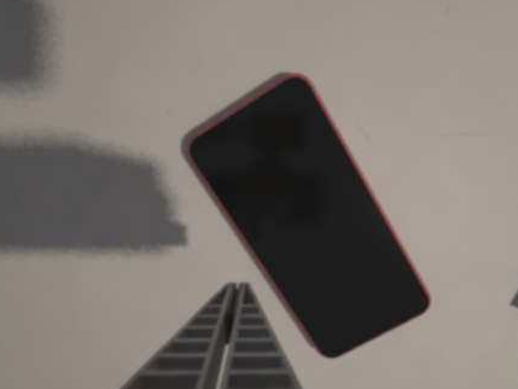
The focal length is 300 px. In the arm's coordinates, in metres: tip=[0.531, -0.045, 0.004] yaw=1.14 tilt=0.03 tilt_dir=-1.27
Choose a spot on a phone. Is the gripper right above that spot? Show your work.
Phone: pixel (309, 216)
Going straight down, the gripper lands at: (249, 248)
Error right in the picture: about 0.035 m
Error up in the picture: about 0.023 m
Picture right, in the arm's axes = (cos(yaw), sin(yaw)) = (cos(1.14), sin(1.14)) = (0.418, 0.909)
Picture up, in the arm's axes = (-sin(yaw), cos(yaw)) = (-0.909, 0.418)
Move = error right * picture right + error up * picture up = 0.035 * (0.418, 0.909) + 0.023 * (-0.909, 0.418) = (-0.006, 0.041) m
New position = tip + move = (0.531, -0.045) + (-0.006, 0.041) = (0.525, -0.004) m
Length of the move = sqrt((-0.006)^2 + 0.041^2) = 0.041 m
Lined up (within 0.02 m)? 0.041 >= 0.02, so no
